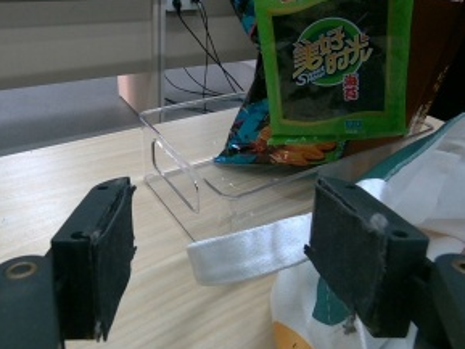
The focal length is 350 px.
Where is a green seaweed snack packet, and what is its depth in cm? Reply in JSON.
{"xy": [332, 26], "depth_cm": 27.6}
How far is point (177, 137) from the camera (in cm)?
42.5
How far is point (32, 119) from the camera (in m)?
1.893
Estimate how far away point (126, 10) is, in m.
1.454
